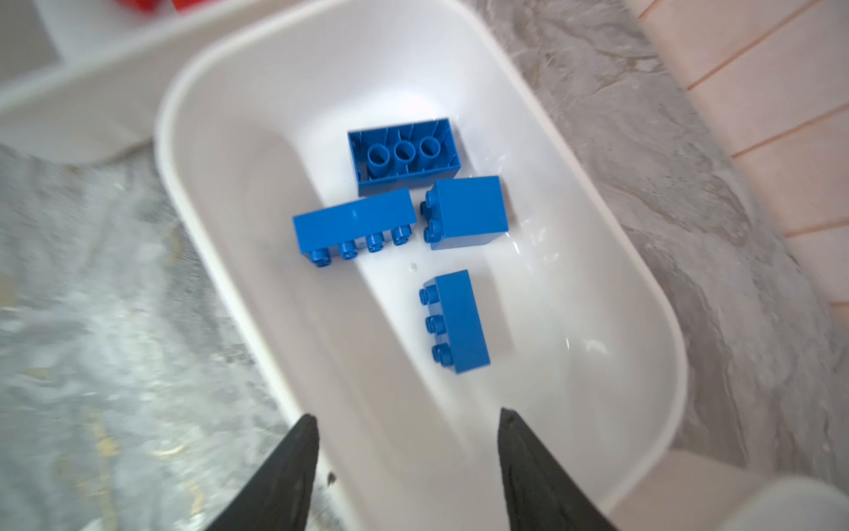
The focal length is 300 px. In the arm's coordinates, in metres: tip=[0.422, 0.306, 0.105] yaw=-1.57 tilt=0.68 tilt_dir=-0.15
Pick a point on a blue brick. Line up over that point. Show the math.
Blue brick: pixel (346, 227)
Spot straight below the gripper: (383, 380)
Error right in the picture ≈ -0.023 m
Error up in the picture ≈ 0.078 m
Picture right, in the arm's axes = (cos(yaw), sin(yaw)) = (cos(-1.57), sin(-1.57)) = (0.001, -1.000)
Picture up, in the arm's axes = (-sin(yaw), cos(yaw)) = (1.000, 0.001)
Move = error right × picture right + error up × picture up = -0.023 × (0.001, -1.000) + 0.078 × (1.000, 0.001) = (0.078, 0.023) m
Goal = tip + move = (0.422, 0.306) + (0.078, 0.023) = (0.500, 0.329) m
Distance to move = √(0.078² + 0.023²) = 0.081 m
Lined up already (within 0.02 m)? 0.081 ≥ 0.02, so no
